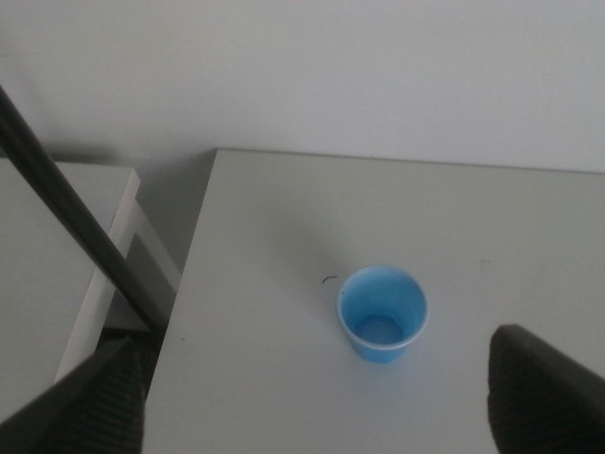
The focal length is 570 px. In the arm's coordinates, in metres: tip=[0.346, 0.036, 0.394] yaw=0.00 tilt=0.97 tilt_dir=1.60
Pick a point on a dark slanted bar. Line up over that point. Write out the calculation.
Dark slanted bar: pixel (25, 164)
Spot straight below the gripper: below the picture
Gap right in the picture ≈ -0.165 m
Gap up in the picture ≈ 0.172 m
Picture right, in the arm's axes = (cos(yaw), sin(yaw)) = (cos(0.00), sin(0.00)) = (1.000, 0.000)
Picture up, in the arm's axes = (-sin(yaw), cos(yaw)) = (0.000, 1.000)
Move = gap right × picture right + gap up × picture up = -0.165 × (1.000, 0.000) + 0.172 × (0.000, 1.000) = (-0.165, 0.172) m
New position = tip + move = (0.346, 0.036) + (-0.165, 0.172) = (0.181, 0.208) m
Length of the move = √((-0.165)² + 0.172²) = 0.238 m
Lined up before the move (within 0.02 m)? 0.238 ≥ 0.02, so no
